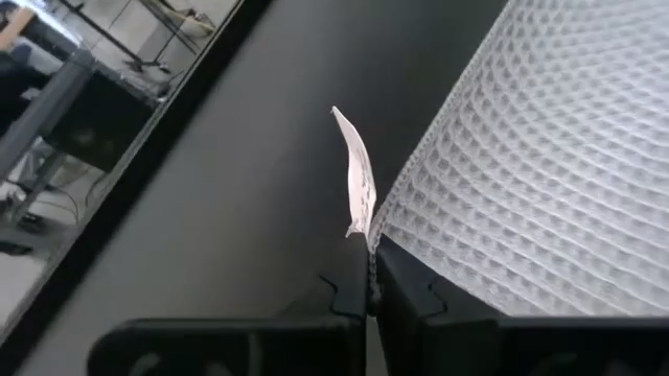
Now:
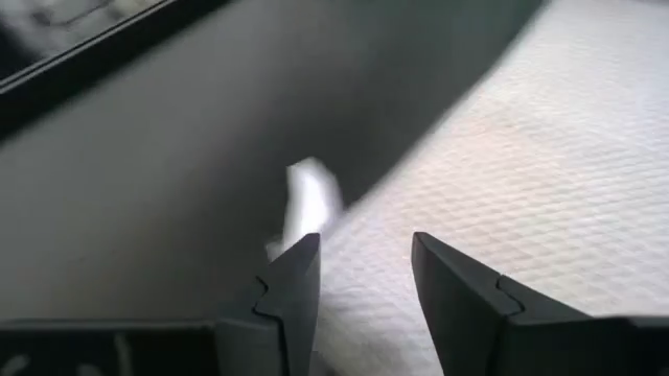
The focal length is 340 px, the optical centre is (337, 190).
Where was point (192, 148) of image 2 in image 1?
[265, 162]
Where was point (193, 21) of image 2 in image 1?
[241, 43]
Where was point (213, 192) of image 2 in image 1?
[287, 195]
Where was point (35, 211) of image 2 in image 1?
[178, 235]
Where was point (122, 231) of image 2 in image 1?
[233, 239]
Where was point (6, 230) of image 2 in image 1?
[167, 252]
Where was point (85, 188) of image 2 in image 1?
[202, 212]
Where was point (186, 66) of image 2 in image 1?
[244, 89]
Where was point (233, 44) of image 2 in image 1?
[275, 55]
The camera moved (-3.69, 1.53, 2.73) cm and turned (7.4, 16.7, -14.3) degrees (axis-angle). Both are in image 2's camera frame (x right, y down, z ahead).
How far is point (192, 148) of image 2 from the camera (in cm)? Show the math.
Same point in image 1: (265, 162)
Lens distortion: small
With the camera's turn undone = (265, 162) rotated by (-7.4, -16.7, 14.3) degrees = (158, 173)
Parallax in x = 158 − 192 = -34 px
Pixels from centre = 158 − 337 = -179 px
Depth = (focal length × move right − pixels from centre × move ahead) / parallax = (340 × (-3.69) − (-179) × 2.73) / (-34) = (-1254.6 − (-488.67)) / (-34) = -765.93 / (-34) = 22.5 cm
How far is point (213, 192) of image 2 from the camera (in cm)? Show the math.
Same point in image 1: (287, 195)
Lens distortion: small
With the camera's turn undone = (287, 195) rotated by (-7.4, -16.7, 14.3) degrees = (173, 215)
Parallax in x = 173 − 213 = -40 px
Pixels from centre = 173 − 337 = -164 px
Depth = (focal length × move right − pixels from centre × move ahead) / parallax = (340 × (-3.69) − (-164) × 2.73) / (-40) = (-1254.6 − (-447.72)) / (-40) = -806.88 / (-40) = 20.2 cm
